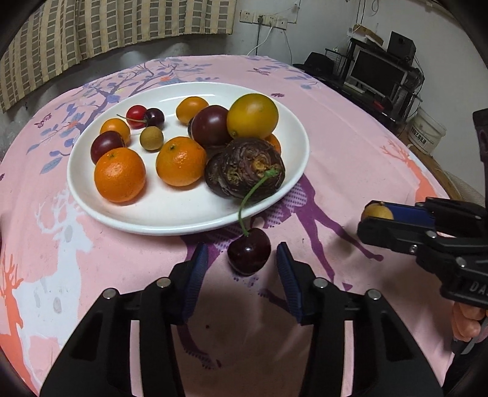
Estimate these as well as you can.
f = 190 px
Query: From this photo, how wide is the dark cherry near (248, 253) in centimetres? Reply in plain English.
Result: About 2.9 centimetres across.
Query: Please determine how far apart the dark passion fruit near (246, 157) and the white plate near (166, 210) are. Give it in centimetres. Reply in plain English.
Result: About 7.4 centimetres, straight-line.
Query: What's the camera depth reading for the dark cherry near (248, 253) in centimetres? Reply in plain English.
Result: The camera is 10.8 centimetres from the dark cherry near (248, 253).
